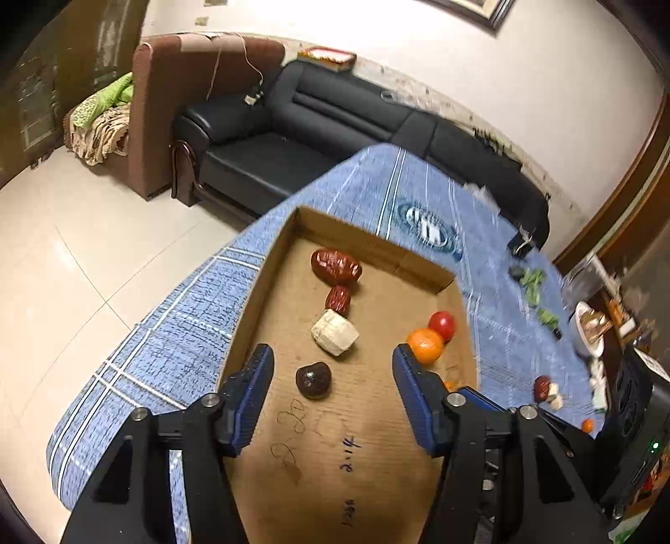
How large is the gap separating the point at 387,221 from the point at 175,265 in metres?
1.035

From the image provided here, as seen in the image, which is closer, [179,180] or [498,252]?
[498,252]

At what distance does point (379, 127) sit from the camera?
3.779 ft

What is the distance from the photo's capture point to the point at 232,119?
1008 millimetres

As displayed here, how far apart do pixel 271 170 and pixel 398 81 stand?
0.961m

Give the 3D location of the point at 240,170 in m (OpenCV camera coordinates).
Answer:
(-0.390, -0.468, 0.962)

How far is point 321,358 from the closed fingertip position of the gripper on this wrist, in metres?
0.071

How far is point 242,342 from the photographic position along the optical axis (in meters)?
0.163

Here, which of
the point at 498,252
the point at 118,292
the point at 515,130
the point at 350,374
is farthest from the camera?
the point at 515,130

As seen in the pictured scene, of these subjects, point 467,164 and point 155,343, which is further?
point 467,164

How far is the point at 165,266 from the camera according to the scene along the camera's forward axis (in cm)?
99.7

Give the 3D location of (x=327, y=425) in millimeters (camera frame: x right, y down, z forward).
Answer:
(-5, 103, 165)

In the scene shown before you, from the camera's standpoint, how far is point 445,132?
1078 mm

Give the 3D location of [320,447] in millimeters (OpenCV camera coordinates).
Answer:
(-9, 116, 153)

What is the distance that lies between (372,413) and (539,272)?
1.889 ft

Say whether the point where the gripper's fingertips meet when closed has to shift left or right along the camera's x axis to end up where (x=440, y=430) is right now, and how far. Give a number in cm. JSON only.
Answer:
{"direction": "right", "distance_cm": 3.3}

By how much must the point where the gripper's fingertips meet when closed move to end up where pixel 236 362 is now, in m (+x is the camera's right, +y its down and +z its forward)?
(-0.063, 0.018, 0.023)

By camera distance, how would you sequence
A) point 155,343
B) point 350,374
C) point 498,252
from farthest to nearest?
point 498,252 > point 350,374 > point 155,343

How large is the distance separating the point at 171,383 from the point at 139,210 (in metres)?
1.453

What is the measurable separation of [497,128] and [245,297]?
5.340 ft

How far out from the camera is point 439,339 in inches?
8.66

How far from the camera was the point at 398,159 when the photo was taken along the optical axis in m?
0.543

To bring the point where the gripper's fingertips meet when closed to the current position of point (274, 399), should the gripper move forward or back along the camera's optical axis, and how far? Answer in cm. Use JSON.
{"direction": "forward", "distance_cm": 3.3}

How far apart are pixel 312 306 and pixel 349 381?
7.2 centimetres

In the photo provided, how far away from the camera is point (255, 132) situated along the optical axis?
3.786ft

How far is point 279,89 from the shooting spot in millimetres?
1151
